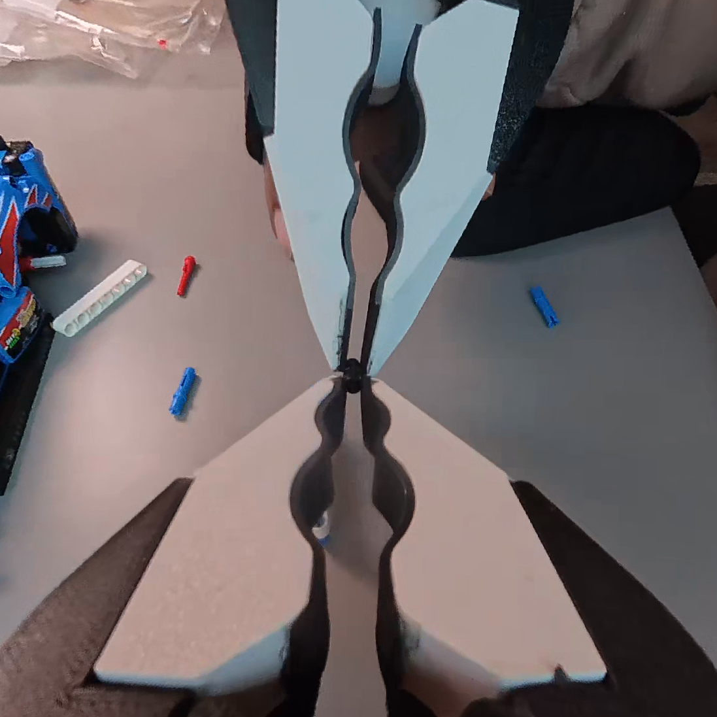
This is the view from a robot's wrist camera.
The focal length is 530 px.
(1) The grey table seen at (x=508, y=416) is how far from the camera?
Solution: I'd estimate 21.9 cm.
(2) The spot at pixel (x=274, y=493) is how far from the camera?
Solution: I'd estimate 9.0 cm.
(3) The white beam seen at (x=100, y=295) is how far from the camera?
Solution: I'd estimate 26.9 cm.
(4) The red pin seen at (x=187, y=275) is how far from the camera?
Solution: I'd estimate 28.2 cm.
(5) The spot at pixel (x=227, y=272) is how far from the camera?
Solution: I'd estimate 28.8 cm.
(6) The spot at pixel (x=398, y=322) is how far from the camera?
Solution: I'd estimate 15.5 cm.
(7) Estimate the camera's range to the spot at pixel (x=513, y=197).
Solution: It's roughly 28.7 cm from the lens.
